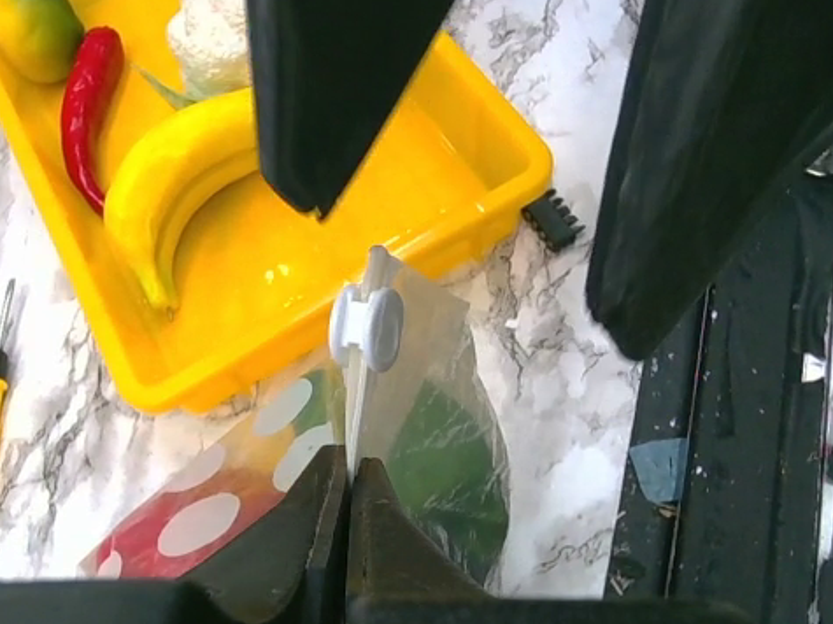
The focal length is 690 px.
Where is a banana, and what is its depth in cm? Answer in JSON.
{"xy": [202, 148], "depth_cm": 37.5}
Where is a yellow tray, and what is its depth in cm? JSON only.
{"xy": [455, 165], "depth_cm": 42.1}
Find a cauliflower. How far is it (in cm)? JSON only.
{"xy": [206, 34], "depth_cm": 38.6}
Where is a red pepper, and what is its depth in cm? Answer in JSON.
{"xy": [97, 72], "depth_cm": 45.5}
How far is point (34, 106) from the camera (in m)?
0.463
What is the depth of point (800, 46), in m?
0.064
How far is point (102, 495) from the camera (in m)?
0.382
